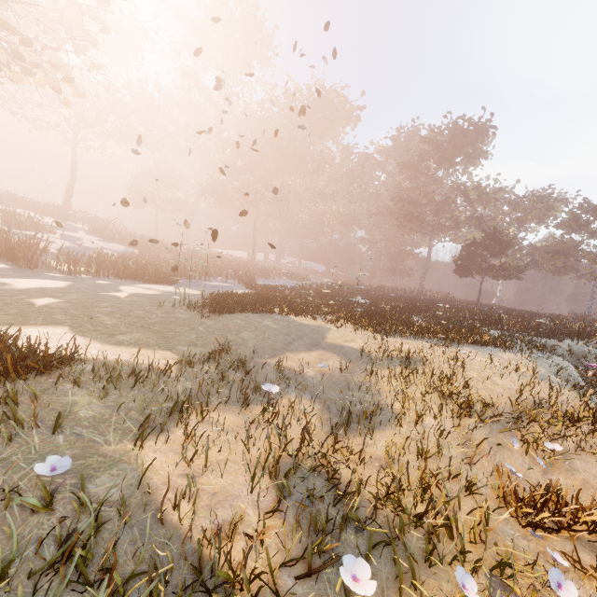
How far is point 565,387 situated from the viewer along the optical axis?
713 centimetres

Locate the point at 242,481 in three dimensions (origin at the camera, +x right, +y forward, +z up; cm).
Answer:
(-63, 339, -208)

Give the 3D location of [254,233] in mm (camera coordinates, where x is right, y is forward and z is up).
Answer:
(-7580, 51062, 11090)

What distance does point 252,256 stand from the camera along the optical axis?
167 feet

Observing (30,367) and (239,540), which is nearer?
(239,540)

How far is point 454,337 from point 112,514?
1203cm

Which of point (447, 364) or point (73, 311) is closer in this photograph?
point (447, 364)

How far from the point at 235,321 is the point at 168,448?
692cm

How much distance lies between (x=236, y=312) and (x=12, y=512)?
9.28m

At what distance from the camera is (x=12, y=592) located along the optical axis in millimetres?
1939

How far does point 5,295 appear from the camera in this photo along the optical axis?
962cm

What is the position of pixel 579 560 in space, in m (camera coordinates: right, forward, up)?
(3.11, 3.30, -2.90)

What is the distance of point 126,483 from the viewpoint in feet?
9.91

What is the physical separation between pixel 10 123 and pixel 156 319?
3259 inches

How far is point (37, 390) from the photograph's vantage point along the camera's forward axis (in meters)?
4.14

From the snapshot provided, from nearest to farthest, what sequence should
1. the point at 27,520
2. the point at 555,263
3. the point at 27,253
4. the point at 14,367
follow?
the point at 27,520
the point at 14,367
the point at 27,253
the point at 555,263

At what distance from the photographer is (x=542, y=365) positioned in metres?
9.25

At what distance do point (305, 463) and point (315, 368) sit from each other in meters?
4.08

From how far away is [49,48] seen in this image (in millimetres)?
12492

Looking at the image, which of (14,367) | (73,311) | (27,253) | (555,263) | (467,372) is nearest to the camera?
(14,367)

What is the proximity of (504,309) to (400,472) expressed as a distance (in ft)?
120

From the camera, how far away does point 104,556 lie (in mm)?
2307

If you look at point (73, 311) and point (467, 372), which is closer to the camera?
point (467, 372)
